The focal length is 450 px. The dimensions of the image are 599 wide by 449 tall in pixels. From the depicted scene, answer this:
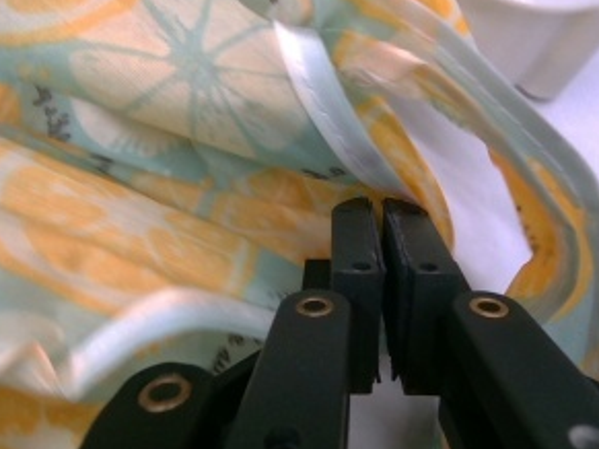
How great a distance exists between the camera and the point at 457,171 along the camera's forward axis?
124mm

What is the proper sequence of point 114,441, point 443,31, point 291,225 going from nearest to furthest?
1. point 114,441
2. point 443,31
3. point 291,225

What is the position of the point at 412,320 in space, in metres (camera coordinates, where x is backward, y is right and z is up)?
(-0.074, 0.019, -0.016)

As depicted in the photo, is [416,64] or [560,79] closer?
[416,64]

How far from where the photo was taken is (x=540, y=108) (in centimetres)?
13.2

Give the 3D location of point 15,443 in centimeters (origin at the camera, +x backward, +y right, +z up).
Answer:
(-9.2, -5.5, -4.3)

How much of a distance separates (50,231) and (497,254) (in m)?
0.10

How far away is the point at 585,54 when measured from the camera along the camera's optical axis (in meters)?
0.11

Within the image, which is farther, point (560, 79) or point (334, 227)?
point (560, 79)

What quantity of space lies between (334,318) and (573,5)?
92mm

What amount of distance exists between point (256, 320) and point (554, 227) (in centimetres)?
6.8

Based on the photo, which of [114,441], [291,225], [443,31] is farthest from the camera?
[291,225]

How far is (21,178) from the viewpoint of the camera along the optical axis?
0.351ft

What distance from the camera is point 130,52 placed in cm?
10.4

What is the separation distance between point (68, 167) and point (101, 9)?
39mm

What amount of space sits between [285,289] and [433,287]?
0.04m

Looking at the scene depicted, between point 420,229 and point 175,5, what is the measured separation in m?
0.07

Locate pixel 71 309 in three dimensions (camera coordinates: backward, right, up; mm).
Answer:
(-98, -48, -18)

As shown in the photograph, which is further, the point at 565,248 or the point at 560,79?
the point at 560,79

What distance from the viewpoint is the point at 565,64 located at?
0.12 meters

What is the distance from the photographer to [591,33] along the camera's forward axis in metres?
0.10

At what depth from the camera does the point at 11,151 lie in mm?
111

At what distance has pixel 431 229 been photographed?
8.7 centimetres
